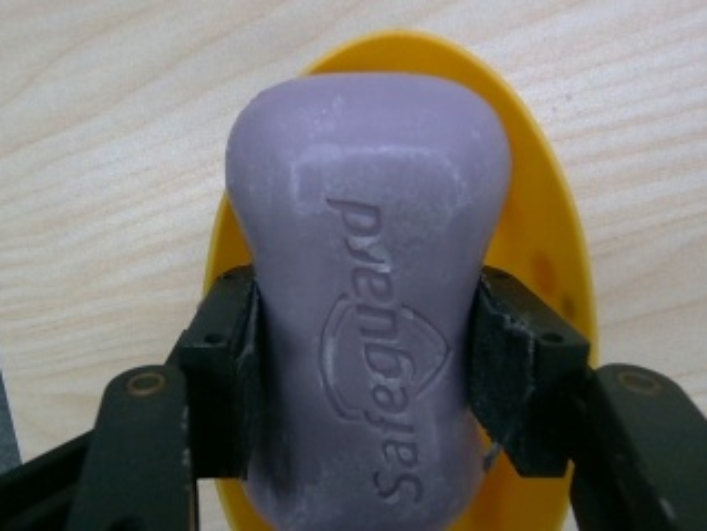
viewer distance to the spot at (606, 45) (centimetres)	14.5
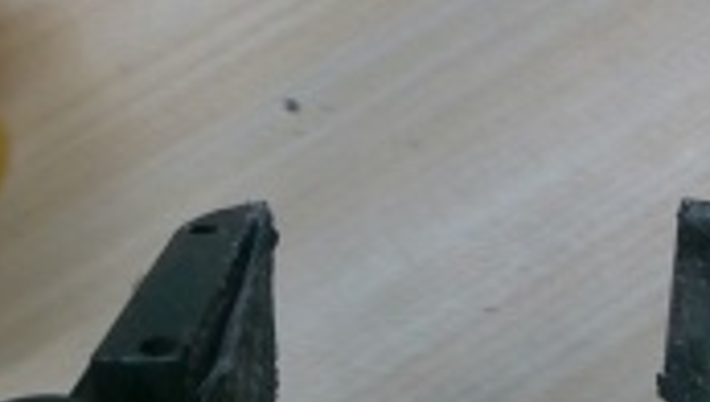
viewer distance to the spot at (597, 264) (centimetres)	15.0
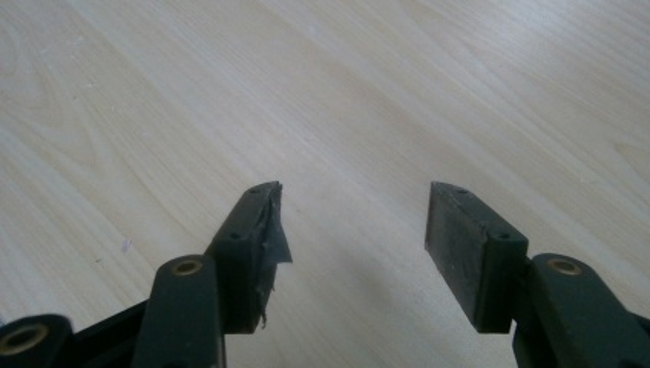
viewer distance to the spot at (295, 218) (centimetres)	15.3
